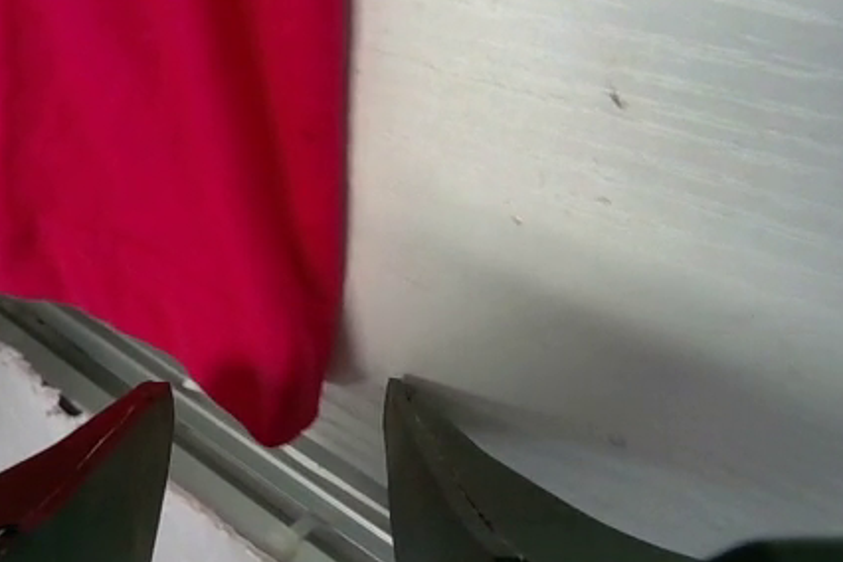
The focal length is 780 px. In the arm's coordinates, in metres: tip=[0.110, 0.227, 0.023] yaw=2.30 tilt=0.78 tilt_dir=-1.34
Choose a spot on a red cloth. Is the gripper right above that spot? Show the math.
Red cloth: pixel (84, 24)
Spot straight below the gripper: (297, 388)
Offset right in the image ≈ -0.052 m
Offset up in the image ≈ 0.063 m
Image right, in the arm's axes = (cos(yaw), sin(yaw)) = (cos(2.30), sin(2.30)) = (-0.666, 0.746)
Image up, in the arm's axes = (-sin(yaw), cos(yaw)) = (-0.746, -0.666)
Move = offset right · image right + offset up · image up = -0.052 · (-0.666, 0.746) + 0.063 · (-0.746, -0.666) = (-0.012, -0.081) m
Goal = tip + move = (0.110, 0.227) + (-0.012, -0.081) = (0.098, 0.146) m
Length of the move = √((-0.012)² + (-0.081)²) = 0.082 m
Lined up (within 0.02 m)? 0.082 ≥ 0.02, so no
